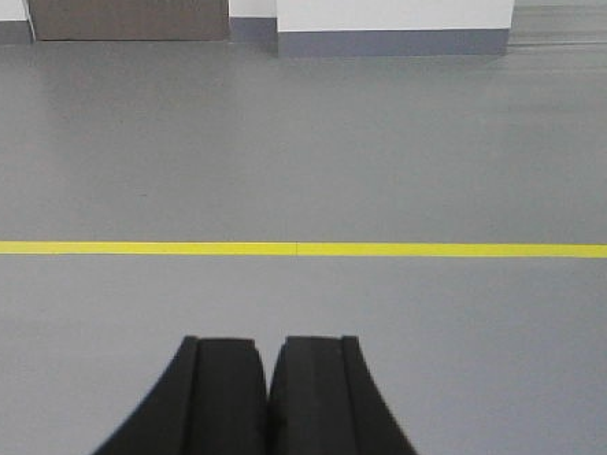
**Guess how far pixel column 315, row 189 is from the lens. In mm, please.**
1930

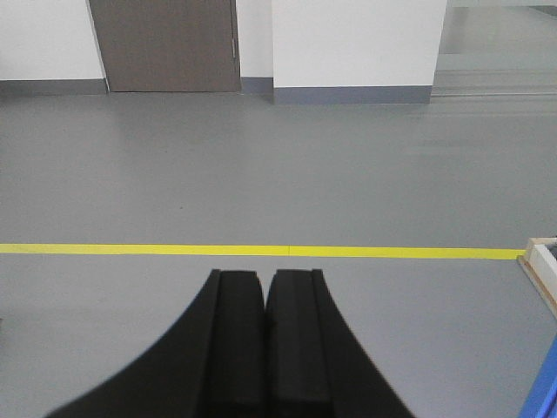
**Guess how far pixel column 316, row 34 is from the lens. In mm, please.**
2481

